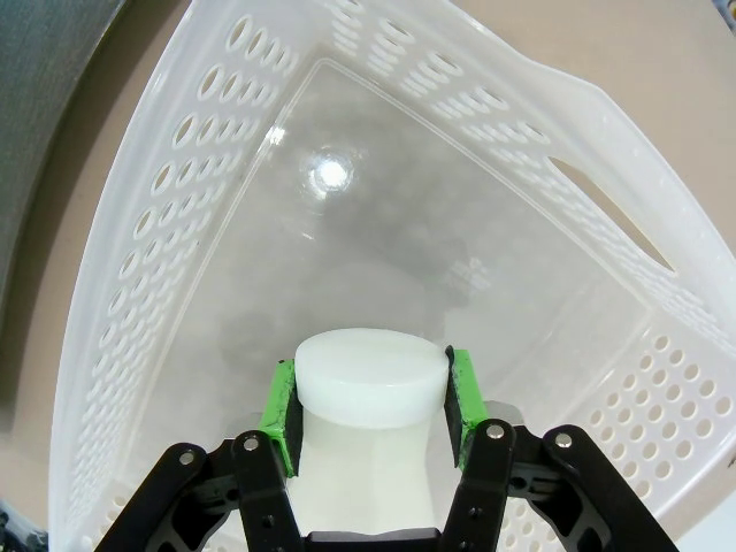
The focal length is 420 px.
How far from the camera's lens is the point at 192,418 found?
0.185 meters

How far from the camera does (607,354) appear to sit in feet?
0.566

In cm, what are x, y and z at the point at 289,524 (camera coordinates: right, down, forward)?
(-1.6, 5.0, 7.5)

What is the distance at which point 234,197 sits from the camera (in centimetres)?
14.4

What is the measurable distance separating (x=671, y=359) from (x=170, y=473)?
19.3 cm

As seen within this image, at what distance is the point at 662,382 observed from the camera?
0.478 ft

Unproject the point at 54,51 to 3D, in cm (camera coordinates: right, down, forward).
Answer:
(-12.9, -9.5, 11.6)

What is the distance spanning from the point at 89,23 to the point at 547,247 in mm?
204

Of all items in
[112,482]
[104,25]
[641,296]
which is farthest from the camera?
[112,482]

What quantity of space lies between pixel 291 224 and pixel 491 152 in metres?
0.075

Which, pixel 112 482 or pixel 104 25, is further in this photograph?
pixel 112 482

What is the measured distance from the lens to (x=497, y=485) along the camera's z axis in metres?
0.081

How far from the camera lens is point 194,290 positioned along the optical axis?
0.159m

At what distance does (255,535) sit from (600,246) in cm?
15.0

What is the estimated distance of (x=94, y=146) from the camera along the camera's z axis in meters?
0.135

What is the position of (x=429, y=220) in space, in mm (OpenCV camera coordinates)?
(22, -23, 148)

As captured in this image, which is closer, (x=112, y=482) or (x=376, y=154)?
(x=376, y=154)

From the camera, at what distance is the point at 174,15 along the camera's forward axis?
4.62 inches

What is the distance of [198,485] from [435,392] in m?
0.074

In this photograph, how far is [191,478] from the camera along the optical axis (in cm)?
8.9

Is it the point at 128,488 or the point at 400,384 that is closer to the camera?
the point at 400,384

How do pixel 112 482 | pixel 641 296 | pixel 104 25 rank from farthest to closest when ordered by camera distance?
1. pixel 112 482
2. pixel 641 296
3. pixel 104 25

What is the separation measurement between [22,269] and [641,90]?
28.9cm
